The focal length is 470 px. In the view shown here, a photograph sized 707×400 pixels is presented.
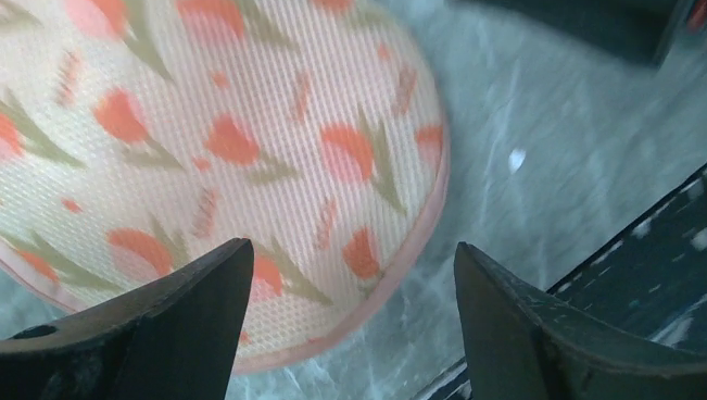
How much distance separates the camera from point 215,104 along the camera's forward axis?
0.652 ft

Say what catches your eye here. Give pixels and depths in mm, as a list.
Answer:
- bag (163, 116): 194 mm

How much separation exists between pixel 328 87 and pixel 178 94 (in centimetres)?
6.2

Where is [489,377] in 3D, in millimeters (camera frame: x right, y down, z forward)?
(30, 39, 103)

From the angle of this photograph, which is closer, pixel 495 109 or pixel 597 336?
pixel 597 336

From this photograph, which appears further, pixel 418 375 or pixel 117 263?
pixel 418 375

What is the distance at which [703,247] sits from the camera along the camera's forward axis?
274 mm

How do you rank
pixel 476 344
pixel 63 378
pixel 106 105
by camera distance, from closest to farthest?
pixel 63 378 < pixel 476 344 < pixel 106 105

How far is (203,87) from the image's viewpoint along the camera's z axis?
0.644 ft

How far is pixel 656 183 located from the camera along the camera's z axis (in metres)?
0.270

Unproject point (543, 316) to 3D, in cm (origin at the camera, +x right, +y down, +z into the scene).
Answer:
(3.5, 2.2, 8.5)

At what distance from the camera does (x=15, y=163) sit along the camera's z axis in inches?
7.53

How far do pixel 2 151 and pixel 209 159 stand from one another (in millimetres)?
80

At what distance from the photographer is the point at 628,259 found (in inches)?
10.60

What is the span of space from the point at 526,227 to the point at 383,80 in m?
0.127

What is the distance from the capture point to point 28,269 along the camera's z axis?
0.201 meters

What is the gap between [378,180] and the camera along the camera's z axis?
197 mm

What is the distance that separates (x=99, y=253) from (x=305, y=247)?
87mm
